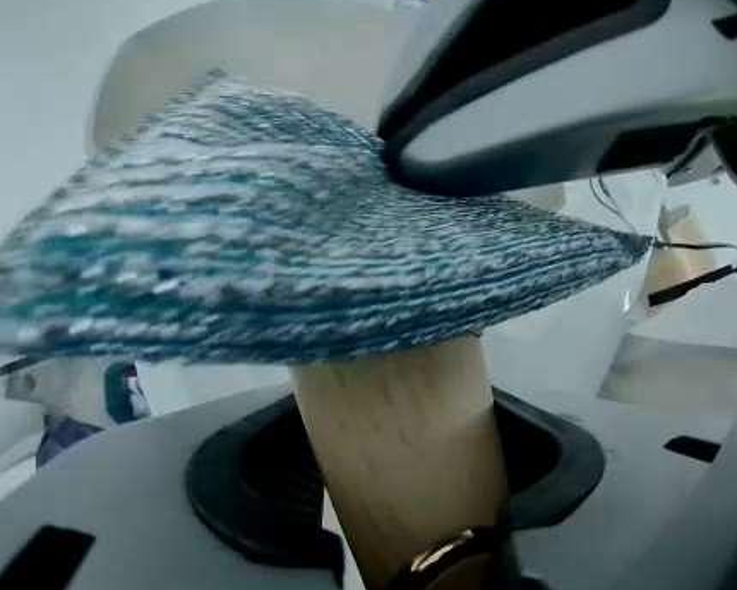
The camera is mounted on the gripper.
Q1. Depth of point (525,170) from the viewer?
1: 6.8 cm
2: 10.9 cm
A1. 1

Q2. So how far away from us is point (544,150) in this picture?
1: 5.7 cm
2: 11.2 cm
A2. 1

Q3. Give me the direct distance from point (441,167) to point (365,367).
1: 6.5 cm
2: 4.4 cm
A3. 1

